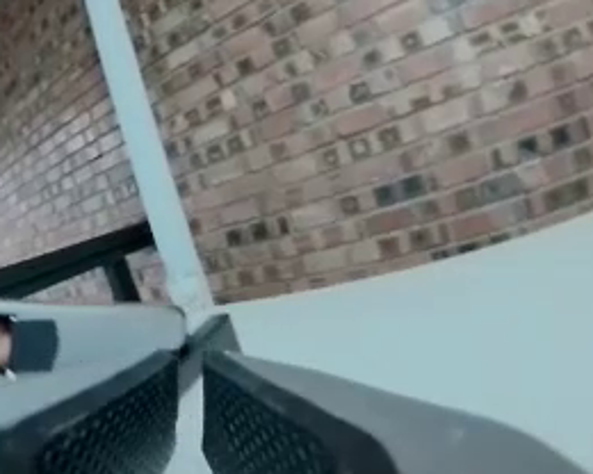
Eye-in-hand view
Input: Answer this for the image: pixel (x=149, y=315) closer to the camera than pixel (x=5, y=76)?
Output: yes
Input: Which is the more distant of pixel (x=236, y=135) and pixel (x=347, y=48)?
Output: pixel (x=236, y=135)
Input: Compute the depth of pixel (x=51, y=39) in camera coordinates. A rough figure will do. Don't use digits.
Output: nine hundred fifty millimetres
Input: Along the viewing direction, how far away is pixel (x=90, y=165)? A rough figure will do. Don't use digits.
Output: one thousand thirty millimetres
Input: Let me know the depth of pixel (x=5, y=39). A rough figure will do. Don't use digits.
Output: one thousand sixteen millimetres
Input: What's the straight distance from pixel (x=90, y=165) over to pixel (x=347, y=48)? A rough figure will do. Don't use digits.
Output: nine hundred nine millimetres
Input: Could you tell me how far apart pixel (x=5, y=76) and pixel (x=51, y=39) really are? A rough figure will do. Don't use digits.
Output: three hundred eighty-seven millimetres
